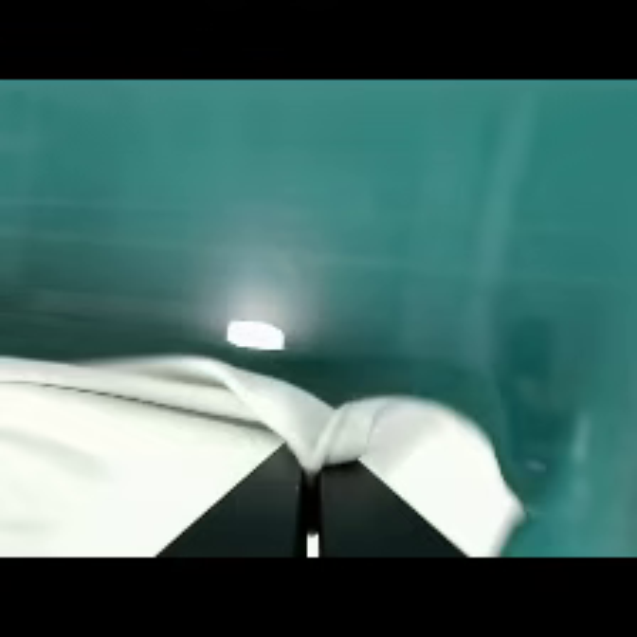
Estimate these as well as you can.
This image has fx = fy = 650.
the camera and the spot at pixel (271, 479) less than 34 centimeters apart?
yes
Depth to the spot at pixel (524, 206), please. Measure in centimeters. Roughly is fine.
Approximately 30 centimeters.
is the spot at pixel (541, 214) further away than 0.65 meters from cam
no
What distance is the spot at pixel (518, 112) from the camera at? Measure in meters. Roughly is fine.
I'd say 0.31 meters.
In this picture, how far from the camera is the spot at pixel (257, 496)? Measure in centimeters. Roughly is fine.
13 centimeters, roughly.
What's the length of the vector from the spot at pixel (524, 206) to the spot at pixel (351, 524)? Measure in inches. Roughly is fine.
Close to 9 inches.
